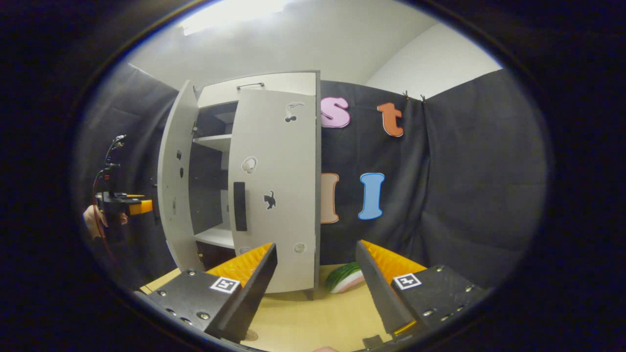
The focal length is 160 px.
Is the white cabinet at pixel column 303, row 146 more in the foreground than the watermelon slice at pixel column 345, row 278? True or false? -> True
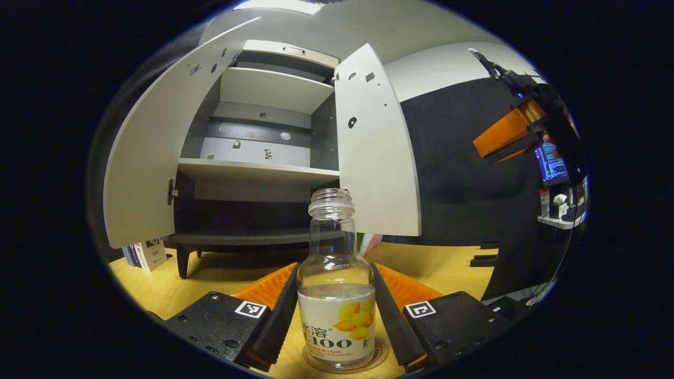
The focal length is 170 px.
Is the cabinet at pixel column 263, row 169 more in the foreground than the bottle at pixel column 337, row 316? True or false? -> False
